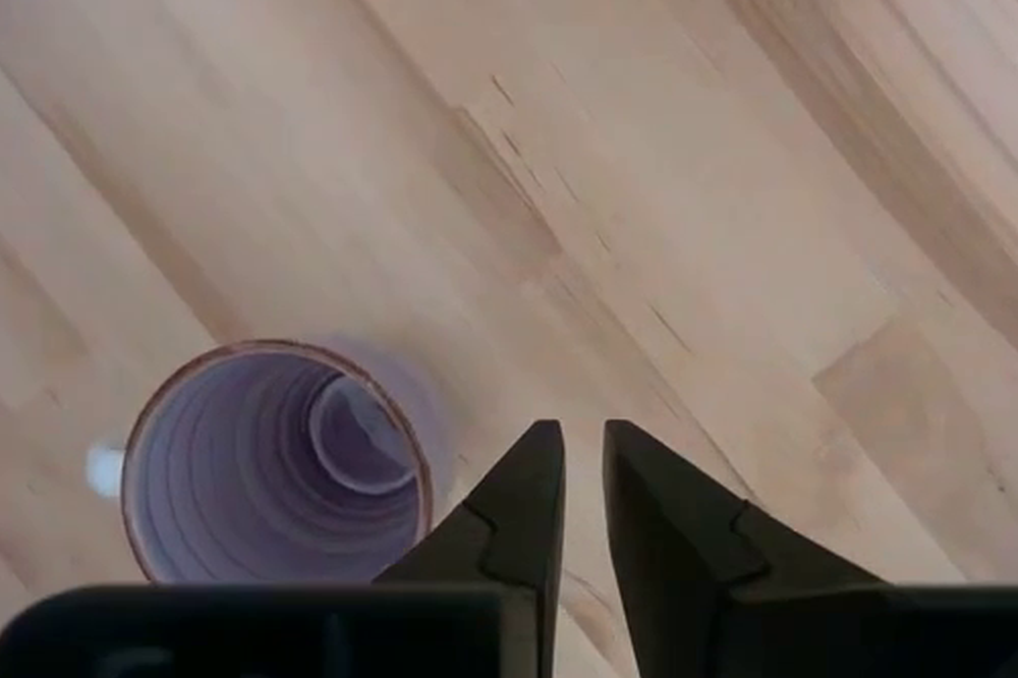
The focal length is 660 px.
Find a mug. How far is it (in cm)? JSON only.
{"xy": [277, 479], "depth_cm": 24.4}
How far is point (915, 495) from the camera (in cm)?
27.2
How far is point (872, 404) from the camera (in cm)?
27.1
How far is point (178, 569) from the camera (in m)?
0.18
